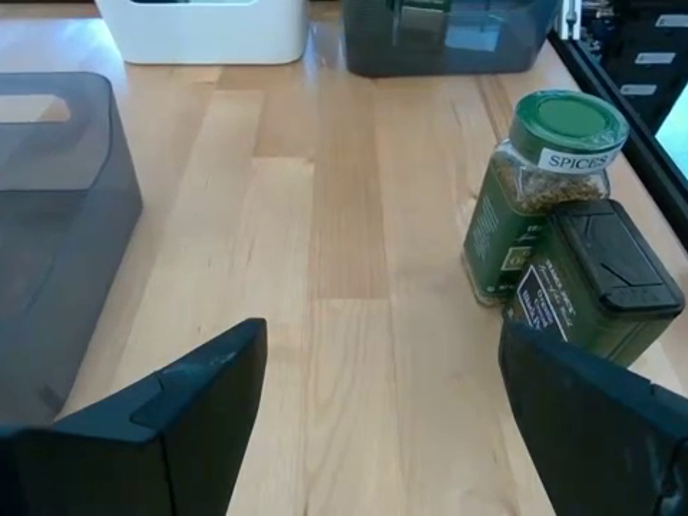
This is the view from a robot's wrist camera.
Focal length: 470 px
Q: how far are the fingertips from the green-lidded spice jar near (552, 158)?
Close to 12.7 cm.
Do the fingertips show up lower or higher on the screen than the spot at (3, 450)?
In the picture, the fingertips appear higher than the spot at (3, 450).
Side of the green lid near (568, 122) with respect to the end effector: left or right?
Right, as far as I can tell.
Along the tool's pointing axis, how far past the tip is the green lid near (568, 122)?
Around 10.3 cm to go.
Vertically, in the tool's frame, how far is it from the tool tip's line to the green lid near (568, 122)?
Looks like 4.5 cm up.
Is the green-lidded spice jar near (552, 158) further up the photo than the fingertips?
Yes.
